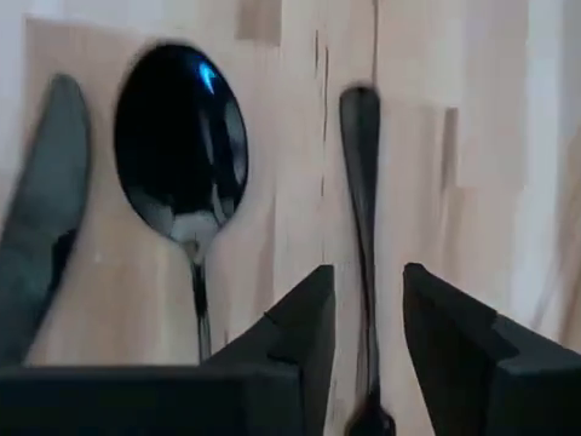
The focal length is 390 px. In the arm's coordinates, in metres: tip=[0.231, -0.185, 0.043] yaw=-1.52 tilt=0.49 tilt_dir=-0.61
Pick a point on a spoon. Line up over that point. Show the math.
Spoon: at (178, 147)
Spot straight below the gripper: (311, 265)
Offset right in the picture ~ -0.052 m
Offset up in the picture ~ 0.044 m
Picture right, in the arm's axes = (cos(yaw), sin(yaw)) = (cos(-1.52), sin(-1.52)) = (0.051, -0.999)
Picture up, in the arm's axes = (-sin(yaw), cos(yaw)) = (0.999, 0.051)
Move = offset right * picture right + offset up * picture up = -0.052 * (0.051, -0.999) + 0.044 * (0.999, 0.051) = (0.041, 0.054) m
Target = tip + move = (0.231, -0.185) + (0.041, 0.054) = (0.272, -0.131) m
Distance to move = sqrt(0.041**2 + 0.054**2) = 0.068 m
Already lined up (within 0.02 m)? 0.068 >= 0.02, so no
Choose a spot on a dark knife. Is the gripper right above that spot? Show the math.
Dark knife: at (29, 229)
Spot straight below the gripper: (311, 265)
Offset right in the picture ~ -0.097 m
Offset up in the picture ~ 0.016 m
Picture right, in the arm's axes = (cos(yaw), sin(yaw)) = (cos(-1.52), sin(-1.52)) = (0.051, -0.999)
Picture up, in the arm's axes = (-sin(yaw), cos(yaw)) = (0.999, 0.051)
Move = offset right * picture right + offset up * picture up = -0.097 * (0.051, -0.999) + 0.016 * (0.999, 0.051) = (0.011, 0.098) m
Target = tip + move = (0.231, -0.185) + (0.011, 0.098) = (0.242, -0.087) m
Distance to move = sqrt(0.011**2 + 0.098**2) = 0.099 m
Lined up (within 0.02 m)? 0.099 >= 0.02, so no
